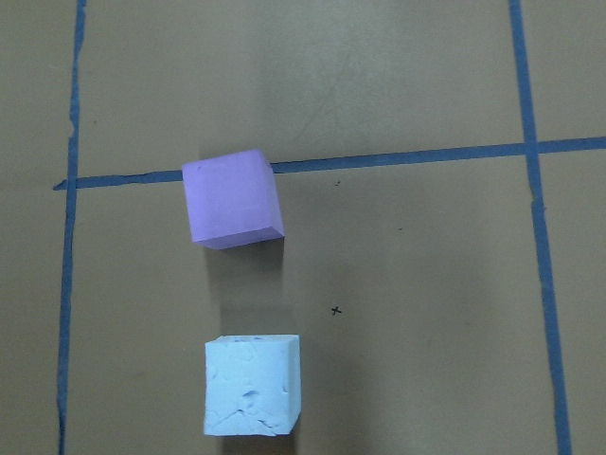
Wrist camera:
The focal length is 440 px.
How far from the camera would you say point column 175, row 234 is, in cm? 38.2 cm
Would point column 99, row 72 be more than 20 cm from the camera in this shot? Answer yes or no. yes
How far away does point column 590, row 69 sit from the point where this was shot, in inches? 14.4 in
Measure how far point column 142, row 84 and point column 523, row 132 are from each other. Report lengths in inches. 13.3 in
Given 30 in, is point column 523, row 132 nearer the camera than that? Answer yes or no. yes
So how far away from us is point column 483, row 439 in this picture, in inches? 13.1 in
